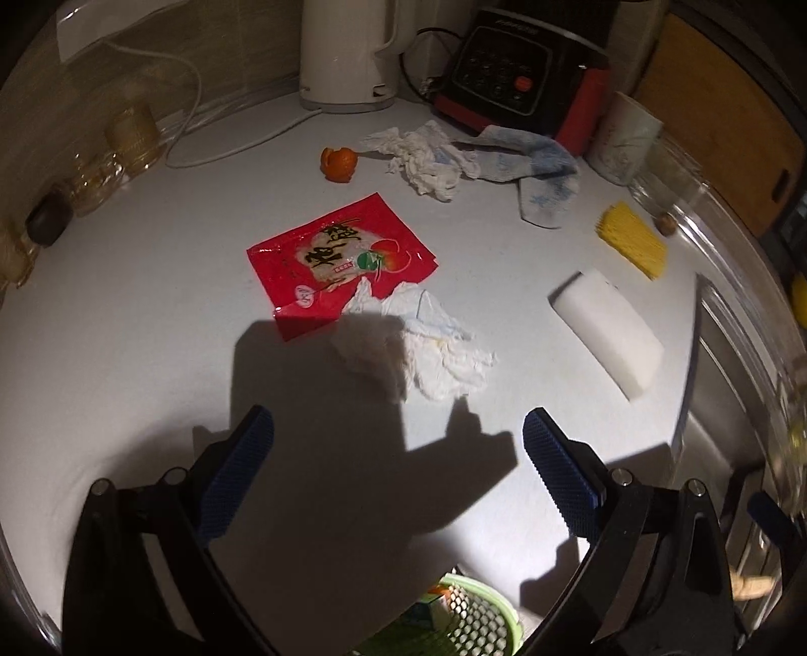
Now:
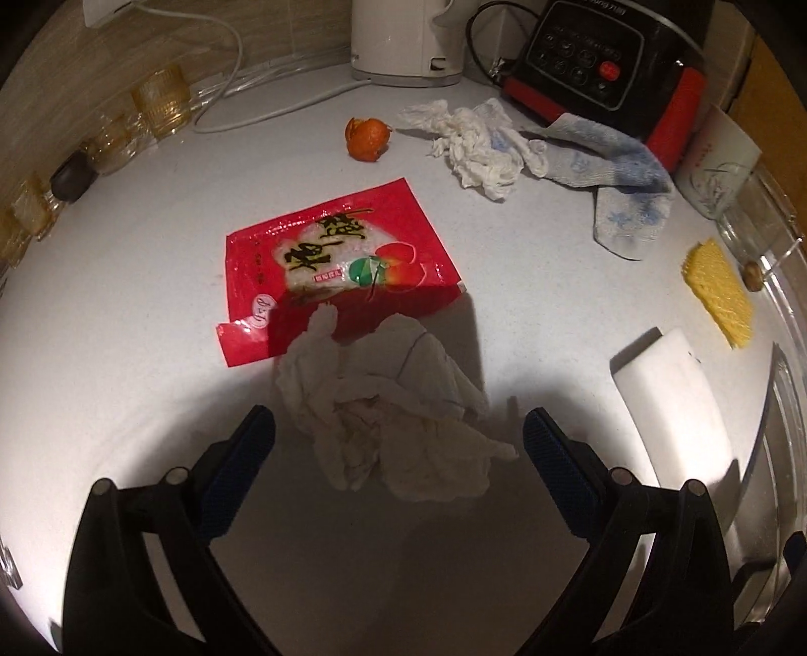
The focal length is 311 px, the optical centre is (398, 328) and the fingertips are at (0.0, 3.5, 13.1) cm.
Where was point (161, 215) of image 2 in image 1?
[167, 242]
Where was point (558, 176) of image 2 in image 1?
[488, 175]
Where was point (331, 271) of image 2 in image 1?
[344, 264]
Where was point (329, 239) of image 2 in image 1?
[335, 243]
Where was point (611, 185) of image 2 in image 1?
[530, 176]
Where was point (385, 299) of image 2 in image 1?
[389, 277]
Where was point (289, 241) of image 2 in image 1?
[305, 248]
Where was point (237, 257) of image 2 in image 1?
[265, 263]
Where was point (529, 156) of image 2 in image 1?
[465, 164]
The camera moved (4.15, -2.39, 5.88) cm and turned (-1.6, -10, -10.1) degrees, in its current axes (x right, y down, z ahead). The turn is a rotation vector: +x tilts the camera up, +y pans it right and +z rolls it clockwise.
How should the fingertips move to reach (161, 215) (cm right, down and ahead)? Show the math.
Match in image 1: (167, 242)
Lens distortion: too large to triangulate
Depth by eye ~ 18.3 cm
Right of the camera ~ -19.1 cm
Down from the camera ~ -9.1 cm
Offset = (right, down, depth) - fingertips = (-19.1, -9.1, 18.3) - (0.0, 3.5, 13.1) = (-19.1, -12.6, 5.2) cm
Between the fingers? no
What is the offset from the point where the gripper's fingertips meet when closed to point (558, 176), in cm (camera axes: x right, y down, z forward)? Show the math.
Match in image 1: (488, 175)
Lens distortion: too large to triangulate
Depth by eye ~ 19.9 cm
Right of the camera ~ 12.5 cm
Down from the camera ~ -11.9 cm
Offset = (right, down, depth) - fingertips = (12.5, -11.9, 19.9) - (0.0, 3.5, 13.1) = (12.5, -15.4, 6.8) cm
Between the fingers? no
